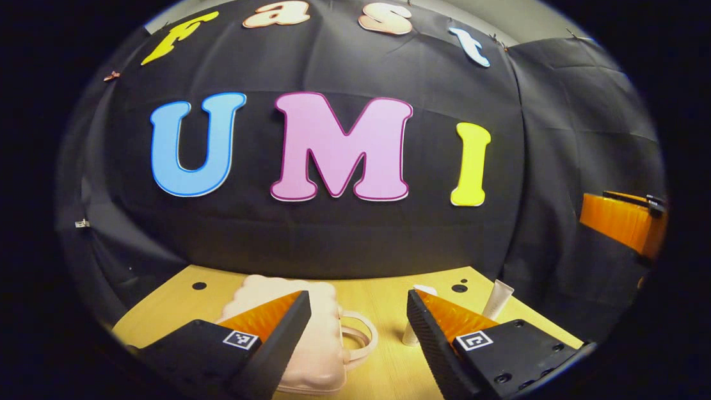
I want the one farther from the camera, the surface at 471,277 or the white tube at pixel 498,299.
surface at 471,277
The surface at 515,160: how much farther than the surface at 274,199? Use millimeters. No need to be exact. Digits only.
119
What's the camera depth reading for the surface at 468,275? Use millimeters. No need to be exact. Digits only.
623
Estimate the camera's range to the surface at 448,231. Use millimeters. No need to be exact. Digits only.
619
